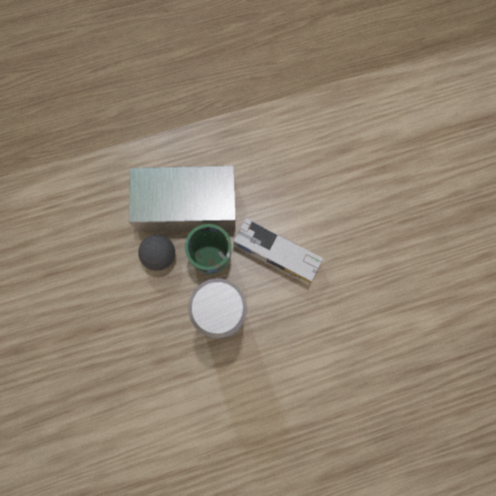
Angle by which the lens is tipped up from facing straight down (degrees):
11
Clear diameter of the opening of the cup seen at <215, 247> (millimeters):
44
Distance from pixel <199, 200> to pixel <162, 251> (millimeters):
72
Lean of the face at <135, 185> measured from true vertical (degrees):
89
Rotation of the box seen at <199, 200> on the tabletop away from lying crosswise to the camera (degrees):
2
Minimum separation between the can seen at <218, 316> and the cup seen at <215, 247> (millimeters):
20
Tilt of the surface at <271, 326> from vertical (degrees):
90
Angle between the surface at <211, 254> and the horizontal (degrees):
0
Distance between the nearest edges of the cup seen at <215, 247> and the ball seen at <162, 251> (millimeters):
16
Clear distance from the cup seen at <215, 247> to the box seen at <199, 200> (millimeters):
7
